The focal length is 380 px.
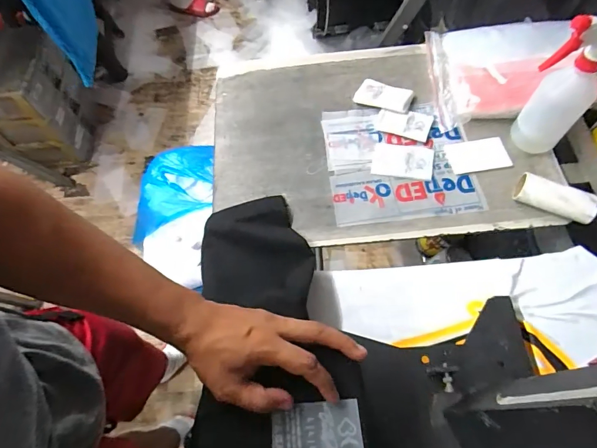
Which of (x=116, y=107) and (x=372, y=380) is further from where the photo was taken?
(x=116, y=107)

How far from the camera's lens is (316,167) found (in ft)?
2.06

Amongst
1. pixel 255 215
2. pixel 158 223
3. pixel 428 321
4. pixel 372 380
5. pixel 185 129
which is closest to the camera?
pixel 372 380

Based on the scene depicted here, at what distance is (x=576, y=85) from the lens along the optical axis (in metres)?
0.52

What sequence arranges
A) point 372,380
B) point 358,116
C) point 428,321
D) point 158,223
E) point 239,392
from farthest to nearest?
point 158,223
point 358,116
point 428,321
point 372,380
point 239,392

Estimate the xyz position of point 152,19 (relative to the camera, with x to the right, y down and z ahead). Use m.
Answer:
(-0.775, -1.087, 2.004)

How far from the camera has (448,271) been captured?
538 millimetres

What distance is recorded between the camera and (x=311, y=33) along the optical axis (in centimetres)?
194.5

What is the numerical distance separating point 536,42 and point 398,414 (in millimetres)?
692

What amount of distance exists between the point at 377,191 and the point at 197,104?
1.46 metres

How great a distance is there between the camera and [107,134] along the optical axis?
65.96 inches

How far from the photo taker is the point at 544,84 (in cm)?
53.8

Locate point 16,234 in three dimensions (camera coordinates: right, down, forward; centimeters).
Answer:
(-24.7, 0.9, 33.1)

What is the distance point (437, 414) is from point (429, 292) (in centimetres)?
15.6

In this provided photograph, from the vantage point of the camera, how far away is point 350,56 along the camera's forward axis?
0.74m

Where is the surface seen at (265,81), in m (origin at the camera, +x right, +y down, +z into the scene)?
(-0.062, -0.272, 0.719)

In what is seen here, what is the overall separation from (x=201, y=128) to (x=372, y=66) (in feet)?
3.82

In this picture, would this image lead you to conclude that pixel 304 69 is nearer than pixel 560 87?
No

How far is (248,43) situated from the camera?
6.444ft

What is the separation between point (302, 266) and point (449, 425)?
25.6 centimetres

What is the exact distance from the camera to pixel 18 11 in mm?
1708

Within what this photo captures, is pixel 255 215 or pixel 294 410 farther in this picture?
pixel 255 215

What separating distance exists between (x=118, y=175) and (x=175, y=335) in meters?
1.48
